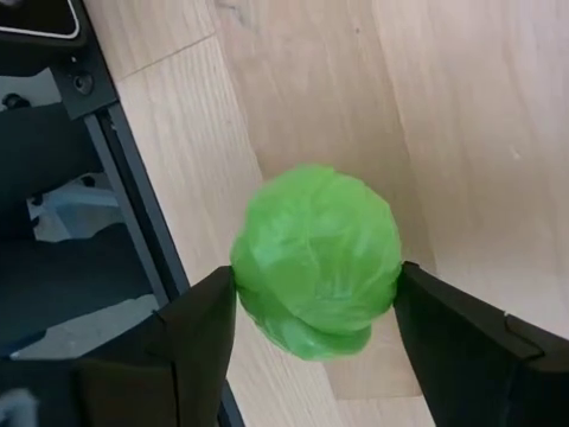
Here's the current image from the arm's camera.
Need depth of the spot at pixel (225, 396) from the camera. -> 14.8 centimetres
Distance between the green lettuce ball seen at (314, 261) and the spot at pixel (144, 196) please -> 7.0 centimetres
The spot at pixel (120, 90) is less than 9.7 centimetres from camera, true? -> no
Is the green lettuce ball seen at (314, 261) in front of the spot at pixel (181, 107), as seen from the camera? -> yes
